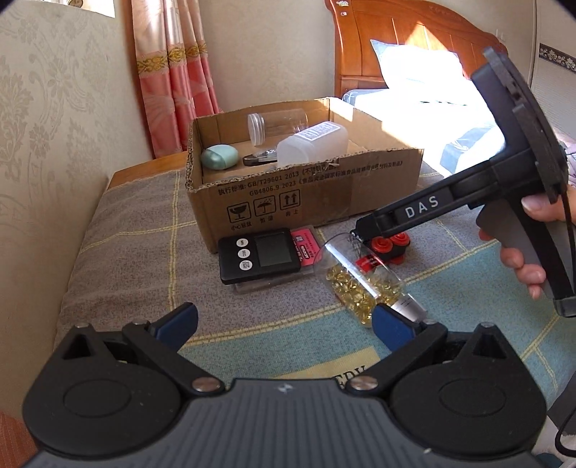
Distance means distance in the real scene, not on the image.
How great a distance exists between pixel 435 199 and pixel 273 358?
6.16 inches

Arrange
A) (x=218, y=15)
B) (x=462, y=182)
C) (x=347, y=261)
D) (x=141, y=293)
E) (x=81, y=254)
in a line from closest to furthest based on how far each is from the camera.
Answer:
(x=462, y=182) → (x=347, y=261) → (x=141, y=293) → (x=81, y=254) → (x=218, y=15)

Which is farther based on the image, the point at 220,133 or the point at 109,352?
the point at 220,133

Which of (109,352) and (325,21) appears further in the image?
(325,21)

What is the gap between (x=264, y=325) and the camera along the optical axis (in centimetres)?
20.8

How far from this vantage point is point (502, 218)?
0.14 metres

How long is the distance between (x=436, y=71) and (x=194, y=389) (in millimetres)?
1756

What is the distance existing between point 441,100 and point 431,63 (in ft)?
0.83

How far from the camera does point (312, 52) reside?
1219 mm

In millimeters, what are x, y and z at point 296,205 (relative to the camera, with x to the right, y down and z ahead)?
(11, -35, 257)

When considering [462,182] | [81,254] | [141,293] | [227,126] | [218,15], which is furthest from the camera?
[218,15]

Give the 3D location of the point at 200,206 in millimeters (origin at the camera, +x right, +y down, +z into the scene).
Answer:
(-73, -30, 224)

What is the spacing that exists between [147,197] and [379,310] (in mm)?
341

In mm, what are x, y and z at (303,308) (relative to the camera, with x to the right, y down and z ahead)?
(15, 55, 218)

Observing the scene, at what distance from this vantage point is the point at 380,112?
103.3 cm

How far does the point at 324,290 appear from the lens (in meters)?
0.23

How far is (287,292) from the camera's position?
230mm

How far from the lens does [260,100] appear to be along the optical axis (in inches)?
52.72

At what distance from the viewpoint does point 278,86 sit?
131.4cm

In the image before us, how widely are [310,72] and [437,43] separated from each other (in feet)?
2.97

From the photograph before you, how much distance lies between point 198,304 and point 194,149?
195 mm

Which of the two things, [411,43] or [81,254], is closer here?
[81,254]

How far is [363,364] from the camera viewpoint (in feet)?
0.58
